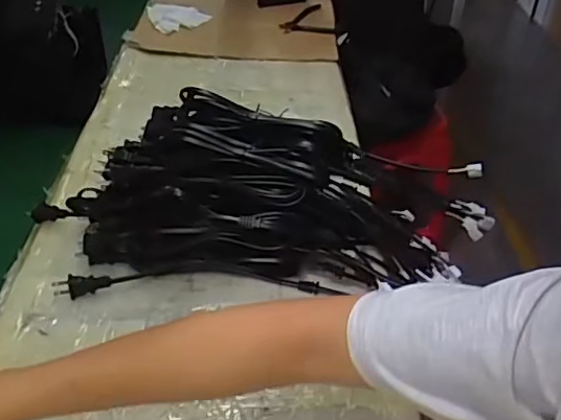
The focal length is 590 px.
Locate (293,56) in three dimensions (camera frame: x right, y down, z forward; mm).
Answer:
(26, -302, 1158)

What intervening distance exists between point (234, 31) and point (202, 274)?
0.689m

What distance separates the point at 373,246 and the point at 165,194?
0.251 metres

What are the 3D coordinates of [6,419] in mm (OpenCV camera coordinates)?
(-184, 141, 396)

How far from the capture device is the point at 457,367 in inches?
14.00

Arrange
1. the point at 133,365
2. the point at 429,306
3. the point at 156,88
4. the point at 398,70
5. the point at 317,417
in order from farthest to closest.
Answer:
the point at 398,70 → the point at 156,88 → the point at 317,417 → the point at 133,365 → the point at 429,306

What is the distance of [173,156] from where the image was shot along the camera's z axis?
650 mm

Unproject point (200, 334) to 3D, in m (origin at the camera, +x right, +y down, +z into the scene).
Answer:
(-0.059, 0.092, 0.433)

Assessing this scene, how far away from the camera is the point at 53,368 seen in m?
0.406

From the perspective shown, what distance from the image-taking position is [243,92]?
1.036 metres

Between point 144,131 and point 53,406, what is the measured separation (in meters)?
0.388

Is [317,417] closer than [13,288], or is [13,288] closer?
[317,417]

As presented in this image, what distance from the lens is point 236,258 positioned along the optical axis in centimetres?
64.6

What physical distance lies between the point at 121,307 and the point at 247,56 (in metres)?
0.665

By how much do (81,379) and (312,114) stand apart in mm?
694

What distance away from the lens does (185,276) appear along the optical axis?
2.145 ft

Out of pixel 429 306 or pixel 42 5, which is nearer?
pixel 429 306

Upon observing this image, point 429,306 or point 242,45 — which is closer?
point 429,306

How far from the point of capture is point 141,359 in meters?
0.419

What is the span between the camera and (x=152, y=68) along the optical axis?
1.079 m

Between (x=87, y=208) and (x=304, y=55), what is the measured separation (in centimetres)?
62.5

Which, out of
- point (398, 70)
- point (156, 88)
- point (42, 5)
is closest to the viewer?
point (42, 5)

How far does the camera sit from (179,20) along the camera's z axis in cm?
122.8
